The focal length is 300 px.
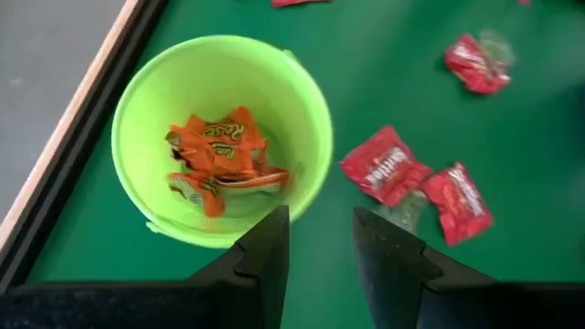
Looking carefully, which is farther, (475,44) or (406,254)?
(475,44)

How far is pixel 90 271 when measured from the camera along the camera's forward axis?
0.895 ft

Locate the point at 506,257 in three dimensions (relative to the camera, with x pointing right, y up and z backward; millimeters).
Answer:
(243, -103, -337)

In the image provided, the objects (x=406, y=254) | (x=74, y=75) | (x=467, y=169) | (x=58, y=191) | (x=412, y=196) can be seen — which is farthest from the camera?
(x=74, y=75)

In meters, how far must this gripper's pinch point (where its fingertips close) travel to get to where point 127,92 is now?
0.16

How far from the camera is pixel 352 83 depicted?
35.4 cm

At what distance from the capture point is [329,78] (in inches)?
13.81

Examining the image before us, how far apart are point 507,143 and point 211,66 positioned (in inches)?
14.27

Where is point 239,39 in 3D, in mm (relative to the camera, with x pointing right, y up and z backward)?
(-41, 94, -216)

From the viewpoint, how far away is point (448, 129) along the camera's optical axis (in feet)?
1.18

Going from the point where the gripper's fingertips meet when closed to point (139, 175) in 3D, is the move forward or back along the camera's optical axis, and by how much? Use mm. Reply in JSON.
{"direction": "forward", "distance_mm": 87}

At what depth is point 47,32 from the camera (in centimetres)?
111.7

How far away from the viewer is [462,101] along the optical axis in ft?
1.22

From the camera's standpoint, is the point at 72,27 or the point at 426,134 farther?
the point at 72,27

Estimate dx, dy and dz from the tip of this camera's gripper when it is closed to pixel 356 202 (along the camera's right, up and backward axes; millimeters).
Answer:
(56, -19, -215)

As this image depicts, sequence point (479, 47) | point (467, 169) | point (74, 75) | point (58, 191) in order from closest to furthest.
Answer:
point (58, 191) → point (467, 169) → point (479, 47) → point (74, 75)

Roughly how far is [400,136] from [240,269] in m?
0.32

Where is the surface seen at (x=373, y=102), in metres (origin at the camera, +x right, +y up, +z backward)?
(0.093, 0.077, -0.353)

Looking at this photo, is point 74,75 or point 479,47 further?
point 74,75

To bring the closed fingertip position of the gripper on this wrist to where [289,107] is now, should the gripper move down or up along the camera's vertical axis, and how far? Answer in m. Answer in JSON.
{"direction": "up", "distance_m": 0.071}

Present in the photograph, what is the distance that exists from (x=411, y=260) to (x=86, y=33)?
146.5 centimetres

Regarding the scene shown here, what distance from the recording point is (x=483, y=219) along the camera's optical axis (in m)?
0.34

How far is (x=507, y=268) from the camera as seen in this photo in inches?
13.16

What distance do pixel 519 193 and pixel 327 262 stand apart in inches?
9.97

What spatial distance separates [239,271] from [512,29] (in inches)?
20.25

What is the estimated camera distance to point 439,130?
1.175 feet

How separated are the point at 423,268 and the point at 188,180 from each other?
218 mm
